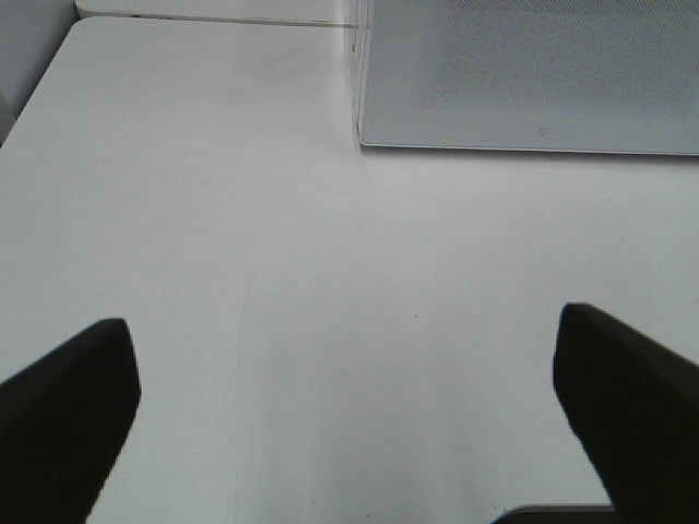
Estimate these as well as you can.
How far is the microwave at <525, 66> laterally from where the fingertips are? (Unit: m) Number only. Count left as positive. -0.160
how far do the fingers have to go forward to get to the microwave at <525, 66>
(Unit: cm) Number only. 38.7
